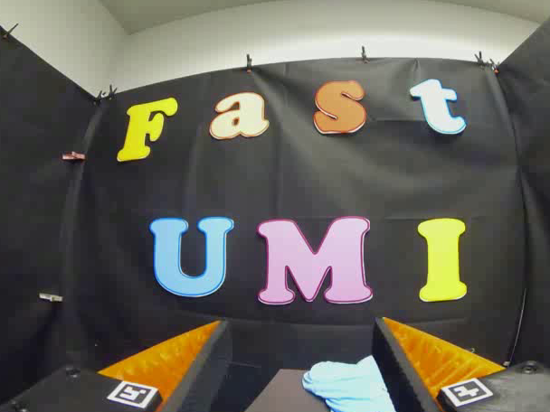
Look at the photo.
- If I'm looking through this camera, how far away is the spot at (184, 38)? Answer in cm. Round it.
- Roughly 166 cm
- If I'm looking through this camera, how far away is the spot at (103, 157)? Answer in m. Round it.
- Roughly 1.22 m
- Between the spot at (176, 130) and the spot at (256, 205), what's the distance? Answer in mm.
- Roughly 534 mm
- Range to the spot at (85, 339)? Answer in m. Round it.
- Roughly 0.96 m
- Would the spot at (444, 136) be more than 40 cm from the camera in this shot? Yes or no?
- Yes
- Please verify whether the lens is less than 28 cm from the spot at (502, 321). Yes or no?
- No
